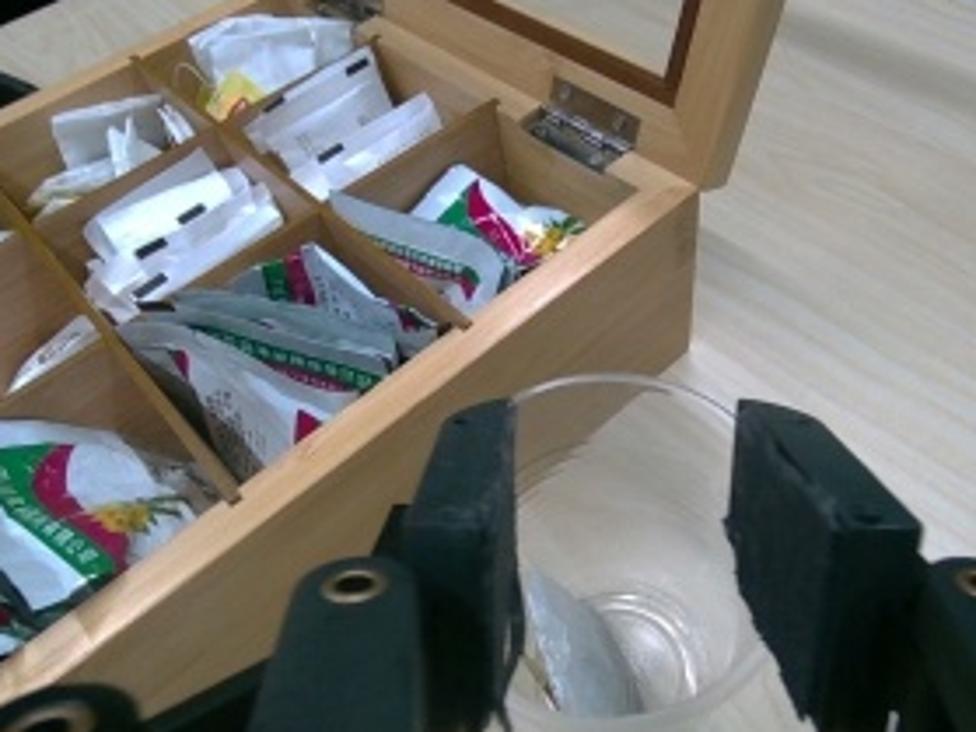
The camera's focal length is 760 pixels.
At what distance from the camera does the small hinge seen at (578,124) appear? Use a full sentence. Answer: The camera is separated from the small hinge seen at (578,124) by 243 mm.
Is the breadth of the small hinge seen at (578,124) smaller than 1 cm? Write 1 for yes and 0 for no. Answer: 0
